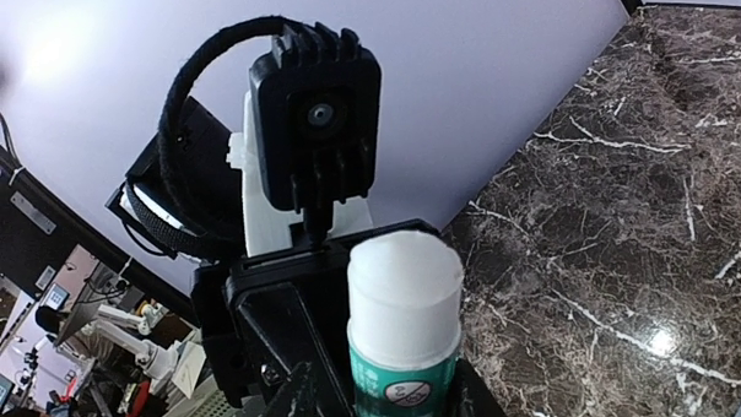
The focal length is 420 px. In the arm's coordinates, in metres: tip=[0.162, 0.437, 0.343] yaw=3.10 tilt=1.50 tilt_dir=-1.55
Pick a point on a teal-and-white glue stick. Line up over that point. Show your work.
Teal-and-white glue stick: at (405, 274)
Going straight down, the gripper lands: below the image
Offset right in the image ~ 0.029 m
Offset up in the image ~ -0.003 m
Image right, in the arm's axes = (cos(yaw), sin(yaw)) = (cos(3.10), sin(3.10)) = (-0.999, 0.042)
Image up, in the arm's axes = (-sin(yaw), cos(yaw)) = (-0.042, -0.999)
Move = offset right * image right + offset up * image up = 0.029 * (-0.999, 0.042) + (-0.003) * (-0.042, -0.999) = (-0.029, 0.004) m
Target = tip + move = (0.162, 0.437) + (-0.029, 0.004) = (0.133, 0.441) m
Distance to move = sqrt((-0.029)**2 + 0.004**2) = 0.029 m
Lined up before moving (within 0.02 m)? 0.029 >= 0.02, so no
